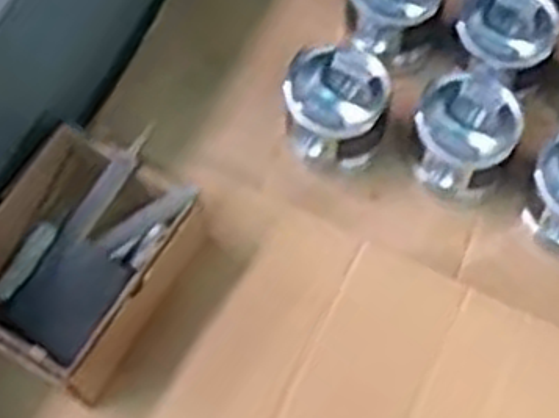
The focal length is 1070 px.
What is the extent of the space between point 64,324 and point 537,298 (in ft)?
1.422

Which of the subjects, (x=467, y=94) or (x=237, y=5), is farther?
(x=237, y=5)

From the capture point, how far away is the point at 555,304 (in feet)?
3.272

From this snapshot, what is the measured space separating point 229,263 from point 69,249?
15.1 centimetres

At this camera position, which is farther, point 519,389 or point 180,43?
point 180,43

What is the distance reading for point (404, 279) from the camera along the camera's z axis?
101.6 centimetres

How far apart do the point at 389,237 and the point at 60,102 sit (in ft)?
1.141

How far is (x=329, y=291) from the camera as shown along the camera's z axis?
101.2 cm

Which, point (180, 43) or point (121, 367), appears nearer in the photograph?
point (121, 367)

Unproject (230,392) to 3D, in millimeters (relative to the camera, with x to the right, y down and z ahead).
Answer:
(-43, 165, 983)

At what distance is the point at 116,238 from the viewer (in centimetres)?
97.2

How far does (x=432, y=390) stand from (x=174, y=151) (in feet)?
1.096

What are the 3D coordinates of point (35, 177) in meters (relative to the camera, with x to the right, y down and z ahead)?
(-0.220, -0.029, 0.979)

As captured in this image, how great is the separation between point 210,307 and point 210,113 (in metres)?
0.204

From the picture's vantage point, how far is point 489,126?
1024mm

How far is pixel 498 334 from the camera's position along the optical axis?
38.80 inches

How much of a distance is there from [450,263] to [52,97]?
41.5 cm

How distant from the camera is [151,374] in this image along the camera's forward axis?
3.229 feet

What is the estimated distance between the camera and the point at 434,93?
99.8cm

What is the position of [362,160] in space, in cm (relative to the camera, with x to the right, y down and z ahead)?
(8.3, -4.9, 106.4)

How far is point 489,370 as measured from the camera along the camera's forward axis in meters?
0.969
